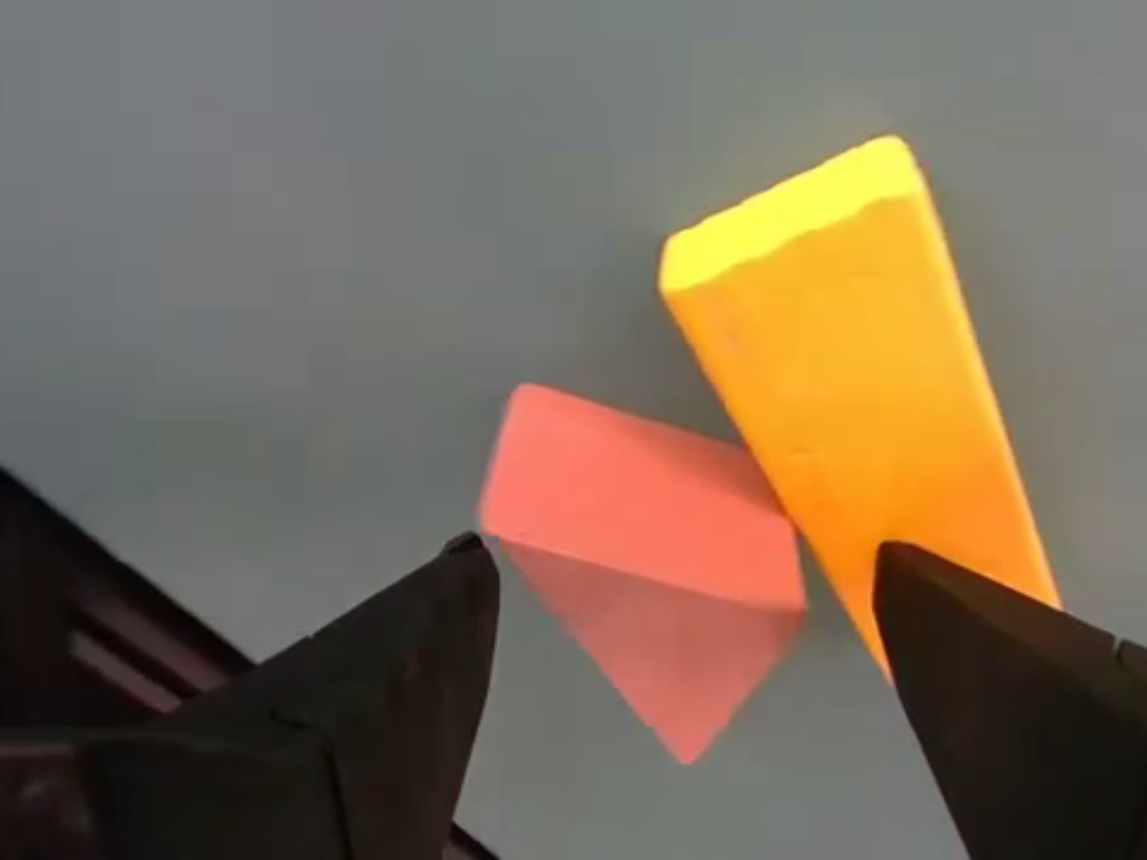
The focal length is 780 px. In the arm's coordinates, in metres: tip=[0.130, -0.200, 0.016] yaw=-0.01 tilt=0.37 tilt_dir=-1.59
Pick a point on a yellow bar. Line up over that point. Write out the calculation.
Yellow bar: pixel (866, 381)
Where the gripper would land: (692, 572)
Error right in the image ≈ 0.020 m
Error up in the image ≈ 0.030 m
Image right, in the arm's axes = (cos(yaw), sin(yaw)) = (cos(-0.01), sin(-0.01)) = (1.000, -0.010)
Image up, in the arm's axes = (-sin(yaw), cos(yaw)) = (0.010, 1.000)
Move = error right × image right + error up × image up = 0.020 × (1.000, -0.010) + 0.030 × (0.010, 1.000) = (0.020, 0.030) m
New position = tip + move = (0.130, -0.200) + (0.020, 0.030) = (0.150, -0.170) m
Length of the move = √(0.020² + 0.030²) = 0.036 m
Lined up before the move (within 0.02 m)? 0.036 ≥ 0.02, so no
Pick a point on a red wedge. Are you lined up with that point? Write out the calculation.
Red wedge: pixel (651, 562)
Where the gripper would land: (692, 572)
Error right in the image ≈ -0.006 m
Error up in the image ≈ 0.010 m
Image right, in the arm's axes = (cos(yaw), sin(yaw)) = (cos(-0.01), sin(-0.01)) = (1.000, -0.010)
Image up, in the arm's axes = (-sin(yaw), cos(yaw)) = (0.010, 1.000)
Move = error right × image right + error up × image up = -0.006 × (1.000, -0.010) + 0.010 × (0.010, 1.000) = (-0.006, 0.010) m
New position = tip + move = (0.130, -0.200) + (-0.006, 0.010) = (0.124, -0.190) m
Length of the move = √((-0.006)² + 0.010²) = 0.012 m
Lined up (within 0.02 m)? 0.012 < 0.02, so yes
